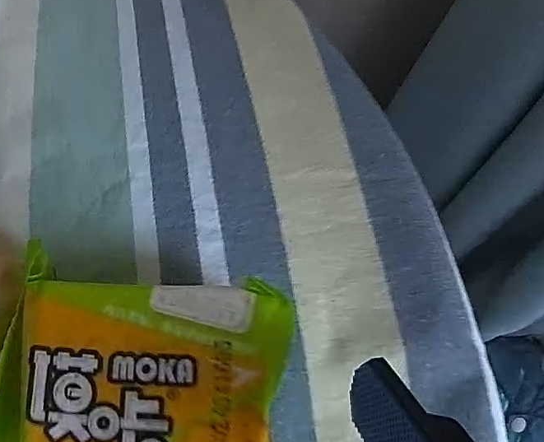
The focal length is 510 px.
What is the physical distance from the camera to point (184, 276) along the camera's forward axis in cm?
13.7

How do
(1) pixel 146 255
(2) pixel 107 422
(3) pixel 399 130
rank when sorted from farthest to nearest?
(3) pixel 399 130 > (1) pixel 146 255 > (2) pixel 107 422

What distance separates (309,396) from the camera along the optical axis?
130mm

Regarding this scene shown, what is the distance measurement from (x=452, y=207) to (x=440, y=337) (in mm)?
195

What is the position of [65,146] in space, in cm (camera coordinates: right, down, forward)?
(-6.4, -2.4, 14.8)

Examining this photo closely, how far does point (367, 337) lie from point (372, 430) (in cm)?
4.0

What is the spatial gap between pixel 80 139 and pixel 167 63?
0.138ft

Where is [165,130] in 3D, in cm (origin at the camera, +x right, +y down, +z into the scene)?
(-3.3, -2.9, 15.7)

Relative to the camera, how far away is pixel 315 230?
0.150 m

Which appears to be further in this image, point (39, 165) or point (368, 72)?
point (368, 72)

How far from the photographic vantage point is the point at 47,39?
0.165 metres

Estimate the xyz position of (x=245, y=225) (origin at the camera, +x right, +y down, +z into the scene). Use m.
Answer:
(-0.008, 0.001, 0.147)

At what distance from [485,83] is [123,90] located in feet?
0.641

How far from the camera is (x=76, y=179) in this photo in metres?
0.144

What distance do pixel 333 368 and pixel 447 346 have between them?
0.116 feet

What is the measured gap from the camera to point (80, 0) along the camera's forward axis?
176mm

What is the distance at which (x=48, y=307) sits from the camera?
104mm

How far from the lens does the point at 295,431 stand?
0.411 feet

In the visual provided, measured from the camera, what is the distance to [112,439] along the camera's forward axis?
9.6 cm

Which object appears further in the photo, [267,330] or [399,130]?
[399,130]

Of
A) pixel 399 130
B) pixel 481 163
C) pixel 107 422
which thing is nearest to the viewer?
pixel 107 422

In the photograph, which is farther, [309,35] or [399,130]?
[399,130]

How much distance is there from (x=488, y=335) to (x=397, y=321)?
22.6cm
